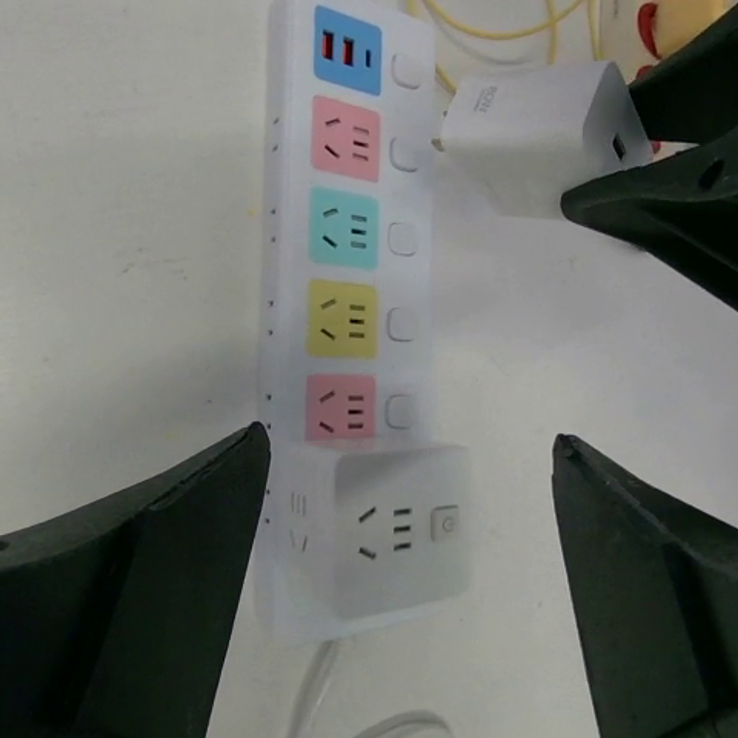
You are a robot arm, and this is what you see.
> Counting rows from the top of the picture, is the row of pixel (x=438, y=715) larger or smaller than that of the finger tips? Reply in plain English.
The row number is larger for pixel (x=438, y=715).
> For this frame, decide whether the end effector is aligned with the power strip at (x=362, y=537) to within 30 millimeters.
no
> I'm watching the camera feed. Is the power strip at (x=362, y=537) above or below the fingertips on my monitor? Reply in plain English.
The power strip at (x=362, y=537) appears below the fingertips in the image.
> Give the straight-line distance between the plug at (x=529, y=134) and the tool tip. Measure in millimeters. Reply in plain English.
From the fingertips, the distance to the plug at (x=529, y=134) comes to 106 millimeters.
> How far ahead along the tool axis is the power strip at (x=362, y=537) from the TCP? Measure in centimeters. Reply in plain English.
Projected onto the approach axis, the distance from the fingertips to the power strip at (x=362, y=537) comes to 0.9 centimeters.
